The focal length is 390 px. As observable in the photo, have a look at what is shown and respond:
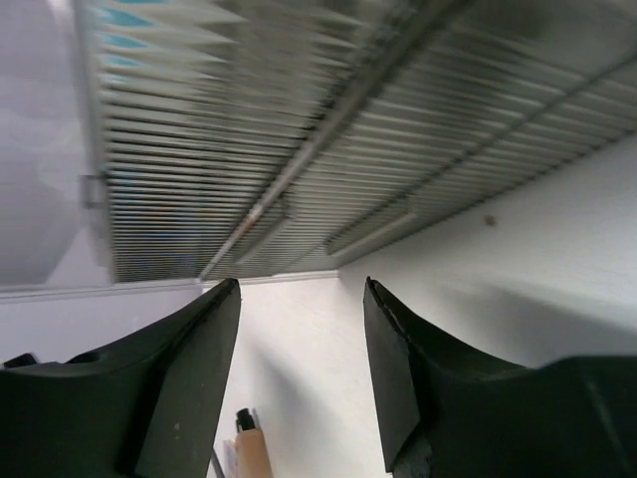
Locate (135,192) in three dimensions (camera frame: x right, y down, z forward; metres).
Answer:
(-0.056, -0.016, 0.118)

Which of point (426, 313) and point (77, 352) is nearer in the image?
point (426, 313)

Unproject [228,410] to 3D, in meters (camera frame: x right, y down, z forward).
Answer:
(-0.150, 0.276, 0.645)

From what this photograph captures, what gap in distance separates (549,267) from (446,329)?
6.7 centimetres

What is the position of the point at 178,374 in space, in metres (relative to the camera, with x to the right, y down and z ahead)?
(-0.030, 0.028, 0.082)

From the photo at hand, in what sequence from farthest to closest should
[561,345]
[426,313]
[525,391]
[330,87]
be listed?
[426,313] → [561,345] → [330,87] → [525,391]

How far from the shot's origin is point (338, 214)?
158 mm

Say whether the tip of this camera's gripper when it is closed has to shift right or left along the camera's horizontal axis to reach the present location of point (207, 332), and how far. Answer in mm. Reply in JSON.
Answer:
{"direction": "left", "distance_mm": 23}

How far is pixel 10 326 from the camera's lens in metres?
0.718

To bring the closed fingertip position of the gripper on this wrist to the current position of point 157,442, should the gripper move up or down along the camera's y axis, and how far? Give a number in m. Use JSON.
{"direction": "down", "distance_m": 0.021}

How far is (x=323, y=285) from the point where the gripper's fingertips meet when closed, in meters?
0.184

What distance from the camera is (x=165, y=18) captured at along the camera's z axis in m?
0.064

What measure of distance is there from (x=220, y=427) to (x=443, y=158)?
2.359 feet

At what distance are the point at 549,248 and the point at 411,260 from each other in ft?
0.279

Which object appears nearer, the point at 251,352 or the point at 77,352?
the point at 251,352

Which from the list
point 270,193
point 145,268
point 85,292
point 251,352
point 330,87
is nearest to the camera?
point 330,87

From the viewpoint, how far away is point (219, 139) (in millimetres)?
98

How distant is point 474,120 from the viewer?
0.102 meters

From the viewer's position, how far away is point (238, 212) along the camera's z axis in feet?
0.471

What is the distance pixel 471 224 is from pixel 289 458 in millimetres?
340

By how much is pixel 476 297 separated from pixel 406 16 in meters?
0.151

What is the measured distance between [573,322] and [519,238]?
0.130ft

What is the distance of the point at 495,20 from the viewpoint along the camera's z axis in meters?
0.070

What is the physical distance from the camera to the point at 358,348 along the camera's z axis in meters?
0.286

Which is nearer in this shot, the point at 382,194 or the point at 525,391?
the point at 525,391

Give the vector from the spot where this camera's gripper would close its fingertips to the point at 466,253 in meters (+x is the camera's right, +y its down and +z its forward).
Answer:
(0.080, -0.012, 0.045)

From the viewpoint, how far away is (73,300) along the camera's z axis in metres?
0.759
